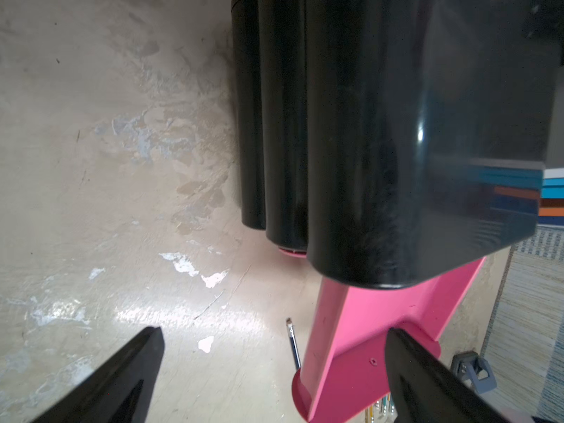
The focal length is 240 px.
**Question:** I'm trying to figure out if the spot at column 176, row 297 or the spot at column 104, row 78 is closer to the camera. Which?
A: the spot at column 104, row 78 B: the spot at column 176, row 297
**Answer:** A

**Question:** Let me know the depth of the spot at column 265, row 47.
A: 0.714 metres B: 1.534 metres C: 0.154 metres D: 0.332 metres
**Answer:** C

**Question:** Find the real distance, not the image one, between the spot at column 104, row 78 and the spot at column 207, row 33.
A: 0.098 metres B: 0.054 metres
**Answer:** A

